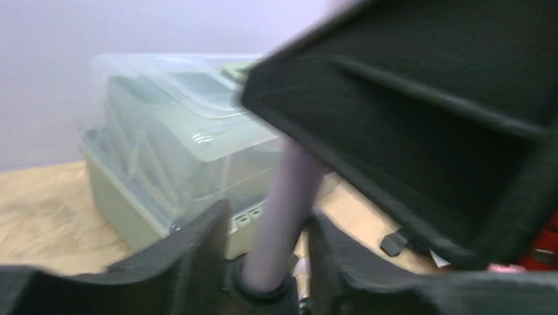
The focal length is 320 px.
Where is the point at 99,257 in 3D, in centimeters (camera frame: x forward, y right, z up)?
(36.8, -21.0, -11.7)

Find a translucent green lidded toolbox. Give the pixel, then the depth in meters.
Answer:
[166,140], 0.277 meters

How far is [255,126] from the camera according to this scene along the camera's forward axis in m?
0.31

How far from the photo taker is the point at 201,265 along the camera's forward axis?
8.9 centimetres

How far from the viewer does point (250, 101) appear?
88 millimetres

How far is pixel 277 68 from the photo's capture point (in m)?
0.09

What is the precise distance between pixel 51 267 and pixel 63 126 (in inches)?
8.09

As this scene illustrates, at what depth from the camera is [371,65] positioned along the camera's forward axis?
70 millimetres

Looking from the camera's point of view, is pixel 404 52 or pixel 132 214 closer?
pixel 404 52

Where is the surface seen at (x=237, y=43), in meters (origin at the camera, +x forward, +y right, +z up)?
(0.564, -0.075, 0.206)

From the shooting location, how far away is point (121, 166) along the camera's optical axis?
327 millimetres

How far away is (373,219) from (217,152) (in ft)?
1.36

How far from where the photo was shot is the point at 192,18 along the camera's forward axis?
491mm

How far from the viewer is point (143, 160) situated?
303 mm

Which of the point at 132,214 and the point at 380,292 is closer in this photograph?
the point at 380,292

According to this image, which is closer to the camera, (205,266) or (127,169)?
(205,266)

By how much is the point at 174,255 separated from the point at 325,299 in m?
0.04

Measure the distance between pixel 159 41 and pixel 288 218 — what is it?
449 mm
